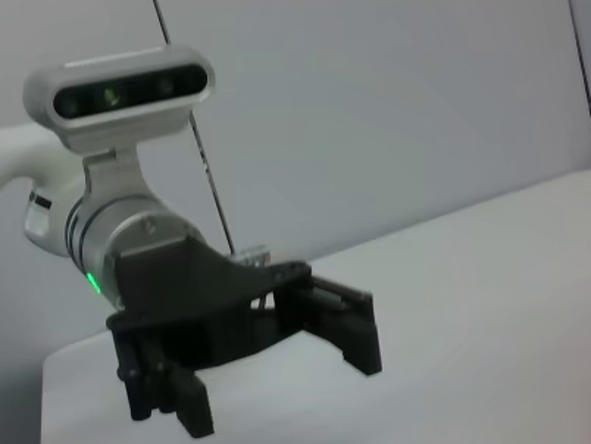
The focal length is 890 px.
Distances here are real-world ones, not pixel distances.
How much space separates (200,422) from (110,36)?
20.22 inches

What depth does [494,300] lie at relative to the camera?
2.280ft

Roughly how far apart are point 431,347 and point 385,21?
0.378m

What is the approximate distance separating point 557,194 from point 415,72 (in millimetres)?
187

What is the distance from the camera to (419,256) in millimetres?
838

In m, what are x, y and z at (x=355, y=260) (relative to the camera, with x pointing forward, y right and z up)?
(0.873, 0.058, -0.038)

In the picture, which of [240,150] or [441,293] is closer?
[441,293]

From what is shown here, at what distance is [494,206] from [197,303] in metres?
0.564

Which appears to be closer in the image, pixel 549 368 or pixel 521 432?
pixel 521 432

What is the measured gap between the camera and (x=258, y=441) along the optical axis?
0.571 meters

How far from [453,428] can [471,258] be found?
0.291 meters

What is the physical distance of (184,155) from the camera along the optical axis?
86.5 centimetres

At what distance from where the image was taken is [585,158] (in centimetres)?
97.7

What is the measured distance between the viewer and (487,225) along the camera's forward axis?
874 millimetres

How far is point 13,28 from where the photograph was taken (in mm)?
789

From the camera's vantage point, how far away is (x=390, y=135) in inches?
36.00

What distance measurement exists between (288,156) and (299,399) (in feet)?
1.099

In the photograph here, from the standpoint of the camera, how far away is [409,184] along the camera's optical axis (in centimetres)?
93.1

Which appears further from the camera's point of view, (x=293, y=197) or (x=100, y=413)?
(x=293, y=197)

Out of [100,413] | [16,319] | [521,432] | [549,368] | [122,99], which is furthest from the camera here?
[16,319]

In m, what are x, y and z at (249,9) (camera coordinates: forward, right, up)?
(0.849, -0.044, 0.203)

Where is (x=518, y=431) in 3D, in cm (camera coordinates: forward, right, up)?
(50.9, 12.4, -11.7)

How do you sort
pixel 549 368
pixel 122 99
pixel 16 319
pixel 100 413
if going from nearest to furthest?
pixel 122 99, pixel 549 368, pixel 100 413, pixel 16 319
